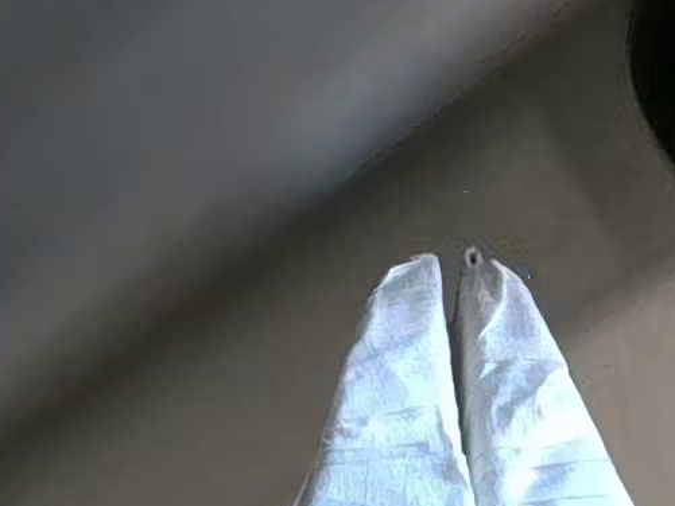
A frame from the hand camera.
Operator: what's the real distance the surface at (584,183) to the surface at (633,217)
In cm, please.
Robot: Looks like 2.5 centimeters.
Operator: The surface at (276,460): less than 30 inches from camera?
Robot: Yes.
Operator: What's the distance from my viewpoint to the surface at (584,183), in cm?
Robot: Depth: 36.5 centimeters.
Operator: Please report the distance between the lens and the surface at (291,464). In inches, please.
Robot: Depth: 16.0 inches.
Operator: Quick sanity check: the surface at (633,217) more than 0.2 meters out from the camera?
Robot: Yes.
